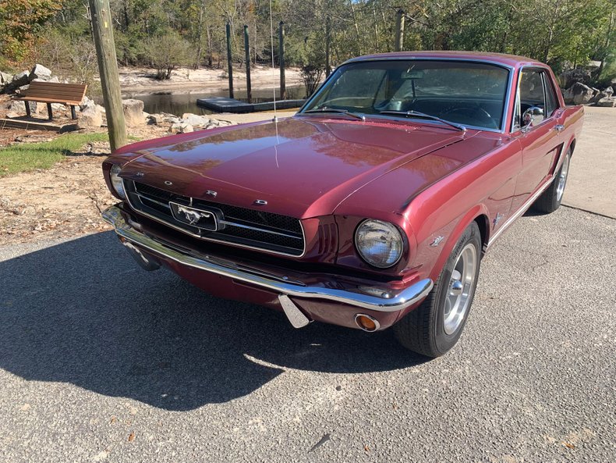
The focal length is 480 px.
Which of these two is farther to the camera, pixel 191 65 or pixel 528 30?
pixel 191 65

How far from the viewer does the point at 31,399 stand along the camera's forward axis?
236 cm

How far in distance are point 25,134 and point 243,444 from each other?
9676 millimetres

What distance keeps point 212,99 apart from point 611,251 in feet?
64.8

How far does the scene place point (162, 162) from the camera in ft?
8.96

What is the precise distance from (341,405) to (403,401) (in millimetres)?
311

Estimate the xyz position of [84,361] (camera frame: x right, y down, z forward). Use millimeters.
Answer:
(-1240, 718, 2656)

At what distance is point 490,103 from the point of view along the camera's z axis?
3348 mm

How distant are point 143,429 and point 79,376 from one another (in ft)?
1.94

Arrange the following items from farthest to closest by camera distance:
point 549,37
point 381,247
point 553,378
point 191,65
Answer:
1. point 191,65
2. point 549,37
3. point 553,378
4. point 381,247

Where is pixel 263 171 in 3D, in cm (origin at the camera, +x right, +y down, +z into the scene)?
(-22, -30, 243)

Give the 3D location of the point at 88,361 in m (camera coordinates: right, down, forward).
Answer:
(-1.22, 0.72, 2.66)

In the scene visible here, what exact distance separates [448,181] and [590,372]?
134 cm

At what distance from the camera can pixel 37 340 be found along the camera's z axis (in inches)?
112

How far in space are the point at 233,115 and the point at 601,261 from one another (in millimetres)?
12785

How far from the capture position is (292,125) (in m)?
3.55

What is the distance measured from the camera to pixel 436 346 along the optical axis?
252cm

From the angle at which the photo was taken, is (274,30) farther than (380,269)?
Yes

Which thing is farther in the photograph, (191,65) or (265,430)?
(191,65)

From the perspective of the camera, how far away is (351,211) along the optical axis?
2.04 m

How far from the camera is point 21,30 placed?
21.8 metres

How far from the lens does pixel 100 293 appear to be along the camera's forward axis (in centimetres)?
340

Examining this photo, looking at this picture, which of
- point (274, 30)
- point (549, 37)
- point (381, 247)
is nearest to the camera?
point (381, 247)
